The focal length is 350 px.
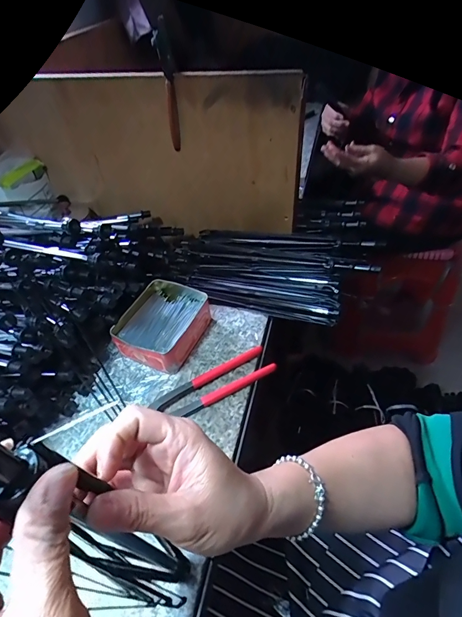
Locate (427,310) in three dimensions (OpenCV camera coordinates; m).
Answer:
(0.827, 0.008, 1.486)

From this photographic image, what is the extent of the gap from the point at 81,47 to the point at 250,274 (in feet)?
2.67

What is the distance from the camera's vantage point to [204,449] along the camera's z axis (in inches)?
8.59

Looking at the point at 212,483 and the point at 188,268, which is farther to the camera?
the point at 188,268

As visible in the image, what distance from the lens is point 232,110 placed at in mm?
522

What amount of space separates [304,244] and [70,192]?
0.48 m

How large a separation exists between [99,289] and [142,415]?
292 millimetres

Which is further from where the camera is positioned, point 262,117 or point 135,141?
point 135,141

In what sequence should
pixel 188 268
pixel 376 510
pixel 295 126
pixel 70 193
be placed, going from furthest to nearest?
pixel 70 193 → pixel 188 268 → pixel 295 126 → pixel 376 510

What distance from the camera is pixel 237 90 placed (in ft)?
1.61

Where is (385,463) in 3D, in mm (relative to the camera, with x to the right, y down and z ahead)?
(130, 129, 297)

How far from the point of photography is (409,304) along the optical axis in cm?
143.0

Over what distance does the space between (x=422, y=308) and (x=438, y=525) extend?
1340 mm

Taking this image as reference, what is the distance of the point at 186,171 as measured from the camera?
0.62m

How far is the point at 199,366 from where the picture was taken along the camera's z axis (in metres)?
0.49

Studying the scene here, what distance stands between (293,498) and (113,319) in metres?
0.33

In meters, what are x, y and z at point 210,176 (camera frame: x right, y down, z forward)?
(-0.036, -0.232, 0.623)

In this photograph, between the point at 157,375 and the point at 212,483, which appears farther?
the point at 157,375

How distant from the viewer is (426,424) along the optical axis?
1.090ft

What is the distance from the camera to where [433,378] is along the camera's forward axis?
135.2 cm

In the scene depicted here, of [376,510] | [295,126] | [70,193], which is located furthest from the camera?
[70,193]

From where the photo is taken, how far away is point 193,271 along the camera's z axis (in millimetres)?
625

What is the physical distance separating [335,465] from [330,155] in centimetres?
61.1
